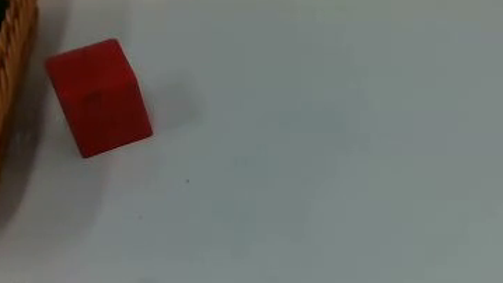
**Poking the red cube at <91, 76> so it moves away from the image's vertical centre line: left or right side? Answer in JSON.**
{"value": "right"}

**Is the red cube at <91, 76> less or more of a hazard to an arm working on the right side of the view than to one on the left? Answer in JSON.**
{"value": "less"}

